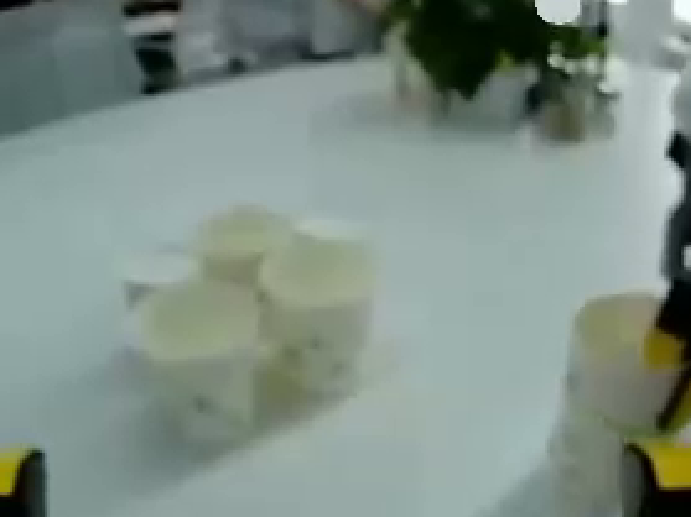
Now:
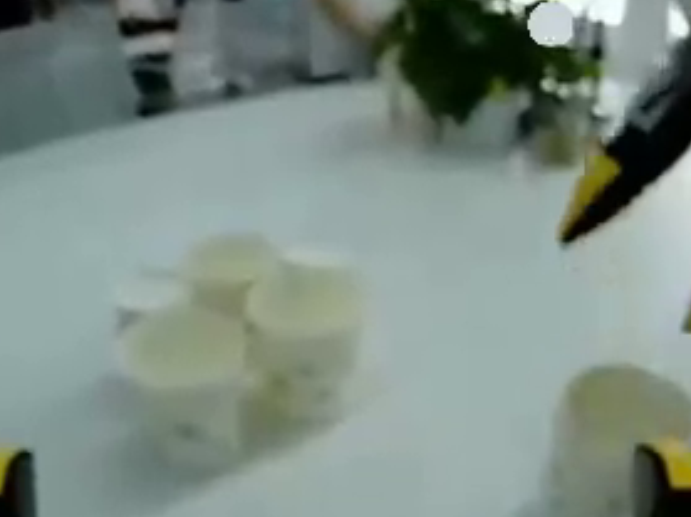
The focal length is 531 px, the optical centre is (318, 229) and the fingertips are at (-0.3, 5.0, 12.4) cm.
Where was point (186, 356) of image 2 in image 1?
[198, 329]
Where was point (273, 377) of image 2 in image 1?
[286, 348]
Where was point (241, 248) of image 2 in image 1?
[251, 221]
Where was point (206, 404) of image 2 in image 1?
[219, 376]
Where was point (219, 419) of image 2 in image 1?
[232, 391]
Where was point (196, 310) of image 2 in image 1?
[208, 283]
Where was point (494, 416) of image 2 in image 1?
[505, 386]
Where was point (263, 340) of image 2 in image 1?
[276, 310]
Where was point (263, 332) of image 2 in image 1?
[276, 303]
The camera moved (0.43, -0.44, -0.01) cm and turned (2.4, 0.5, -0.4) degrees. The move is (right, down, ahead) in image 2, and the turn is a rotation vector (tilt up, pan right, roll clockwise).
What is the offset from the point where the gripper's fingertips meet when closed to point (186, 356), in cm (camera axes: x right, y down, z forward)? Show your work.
In image 1: (198, 329)
Lens distortion: small
Without the rotation = (198, 329) rotated by (-2.4, -0.5, 0.4) degrees = (191, 352)
Shift in x = 191 - 186 = 5 px, too small to triangulate
Estimated depth ≈ 27.6 cm
Right of the camera ≈ -7.2 cm
Down from the camera ≈ 6.9 cm
Offset = (right, down, depth) - fingertips = (-7.2, 6.9, 27.6) - (-0.3, 5.0, 12.4) = (-6.9, 1.9, 15.2) cm
Would the fingertips close on that exact spot? no
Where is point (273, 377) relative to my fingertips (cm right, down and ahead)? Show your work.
In image 1: (286, 348)
Lens distortion: small
Without the rotation = (286, 348) rotated by (-2.4, -0.5, 0.4) degrees = (280, 371)
Shift in x = 280 - 273 = 7 px, too small to triangulate
Estimated depth ≈ 31.3 cm
Right of the camera ≈ -2.7 cm
Down from the camera ≈ 9.0 cm
Offset = (right, down, depth) - fingertips = (-2.7, 9.0, 31.3) - (-0.3, 5.0, 12.4) = (-2.4, 4.0, 18.9) cm
Would the fingertips close on that exact spot? no
